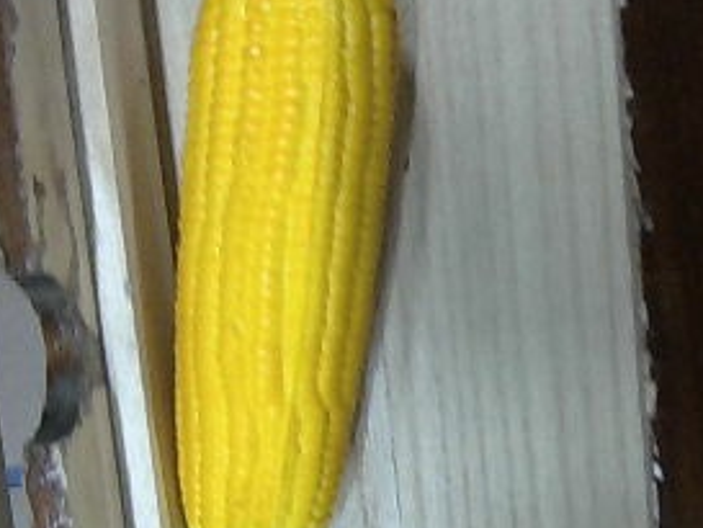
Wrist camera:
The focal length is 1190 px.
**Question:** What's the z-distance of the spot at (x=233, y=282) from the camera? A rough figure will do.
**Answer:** 0.30 m

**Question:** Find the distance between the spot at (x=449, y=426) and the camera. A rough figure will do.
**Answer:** 0.33 m

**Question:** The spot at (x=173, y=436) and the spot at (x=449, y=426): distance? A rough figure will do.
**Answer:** 0.07 m

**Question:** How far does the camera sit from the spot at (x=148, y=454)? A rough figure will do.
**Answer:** 0.30 m

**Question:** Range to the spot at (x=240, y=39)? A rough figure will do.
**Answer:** 0.30 m

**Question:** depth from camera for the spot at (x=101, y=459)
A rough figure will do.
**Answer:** 0.29 m

